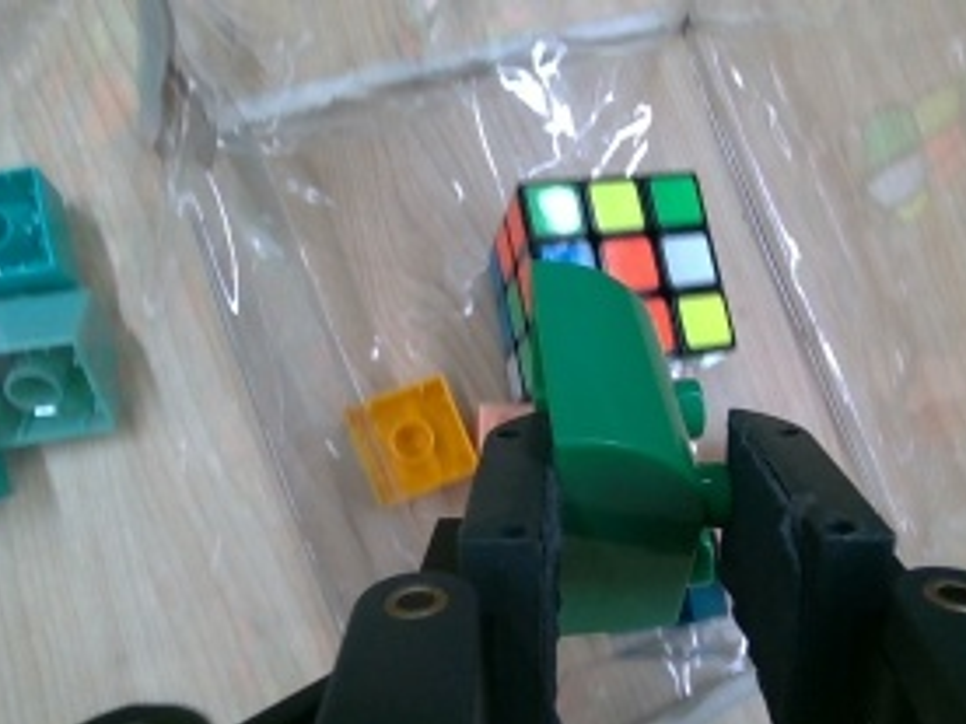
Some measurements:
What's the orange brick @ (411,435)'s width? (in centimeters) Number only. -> 3.3
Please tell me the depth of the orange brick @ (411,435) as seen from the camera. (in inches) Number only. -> 9.0
